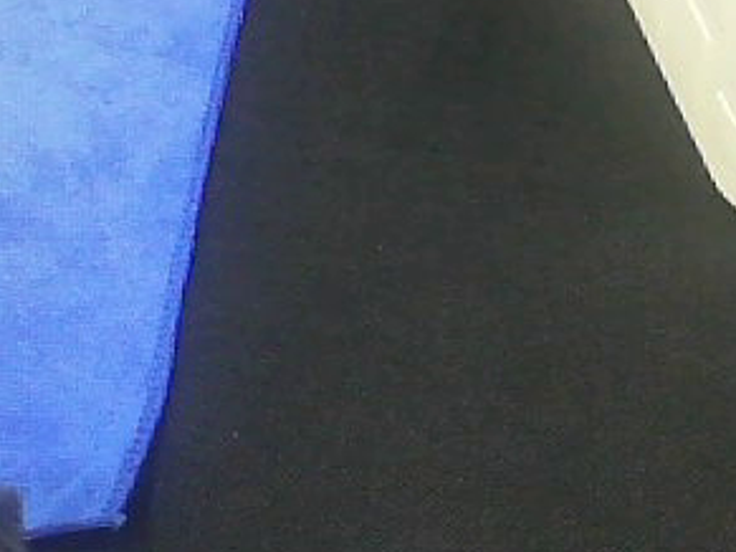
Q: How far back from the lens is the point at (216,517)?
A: 370 mm.
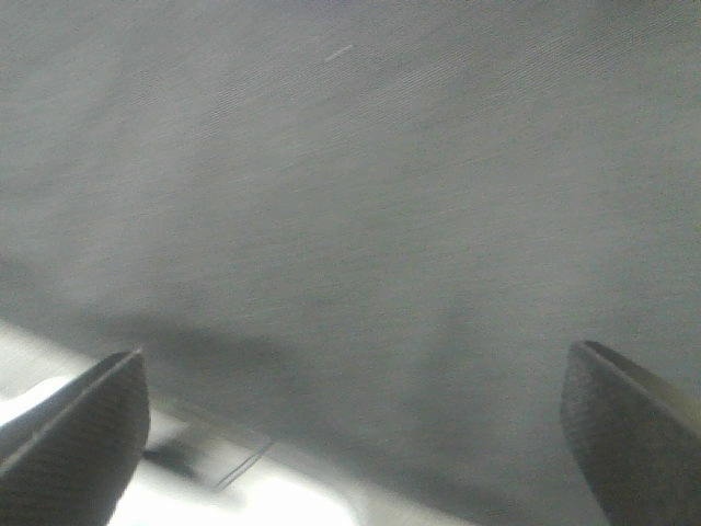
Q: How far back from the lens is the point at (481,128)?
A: 338 mm.
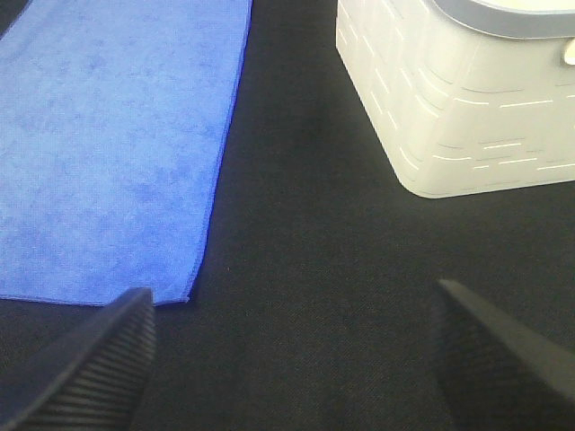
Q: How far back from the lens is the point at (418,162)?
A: 388 mm.
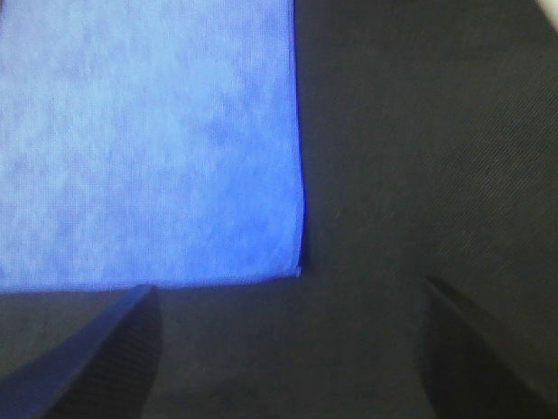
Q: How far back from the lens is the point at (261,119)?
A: 338 mm.
